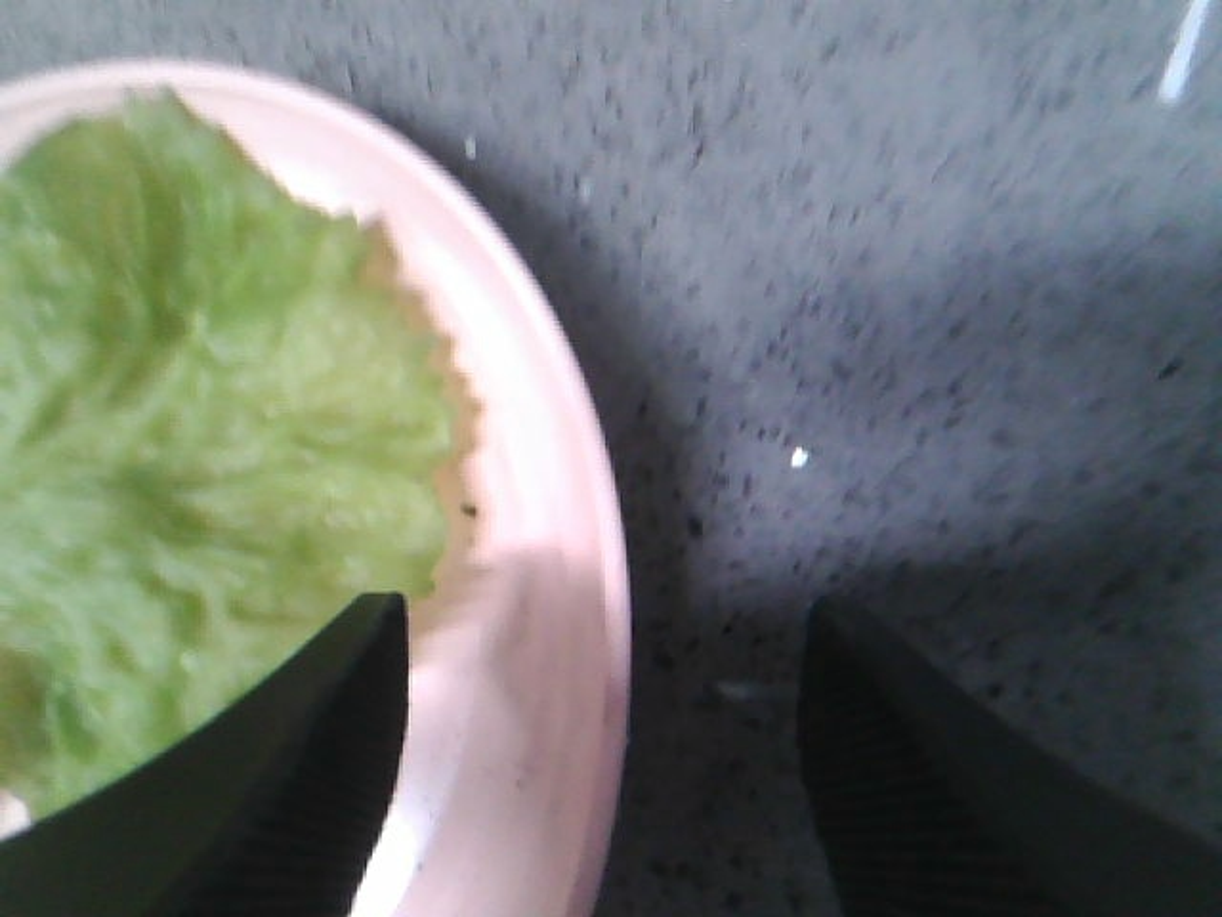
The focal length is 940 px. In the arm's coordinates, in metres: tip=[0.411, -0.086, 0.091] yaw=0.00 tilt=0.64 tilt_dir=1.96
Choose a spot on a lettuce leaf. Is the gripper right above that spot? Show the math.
Lettuce leaf: pixel (193, 440)
Where the gripper would land: (616, 667)
Gap right in the picture: about -0.073 m
Gap up in the picture: about 0.034 m
Picture right, in the arm's axes = (cos(yaw), sin(yaw)) = (cos(0.00), sin(0.00)) = (1.000, 0.000)
Picture up, in the arm's axes = (-sin(yaw), cos(yaw)) = (0.000, 1.000)
Move = gap right * picture right + gap up * picture up = -0.073 * (1.000, 0.000) + 0.034 * (0.000, 1.000) = (-0.073, 0.034) m
New position = tip + move = (0.411, -0.086) + (-0.073, 0.034) = (0.338, -0.052) m
Length of the move = sqrt((-0.073)^2 + 0.034^2) = 0.081 m
Lined up (within 0.02 m)? 0.081 >= 0.02, so no
